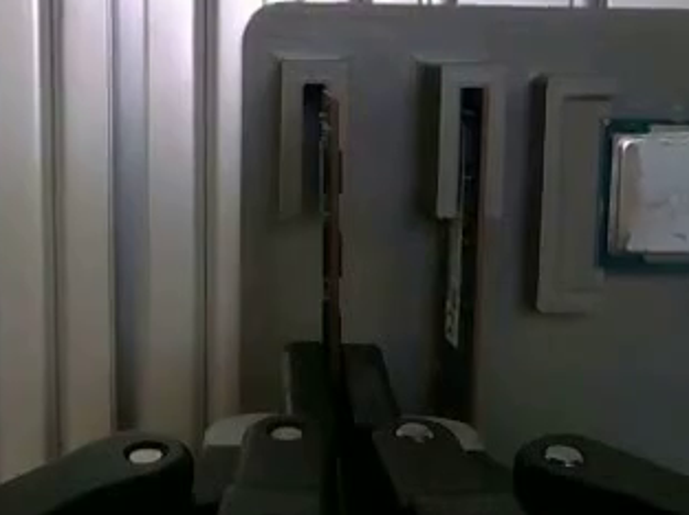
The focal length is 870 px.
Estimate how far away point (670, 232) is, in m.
0.21
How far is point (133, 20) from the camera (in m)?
0.22
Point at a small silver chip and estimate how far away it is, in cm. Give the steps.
Position in the image: (674, 177)
Edges: (673, 258), (677, 126)
Size in pixels = √((677 - 673)² + (258 - 126)²) = 132 px
True size ≈ 3.2 cm
Distance from the camera = focal length × true size / size in pixels = 870 × 3.2 / 132 = 21.1 cm
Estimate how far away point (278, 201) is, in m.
0.21
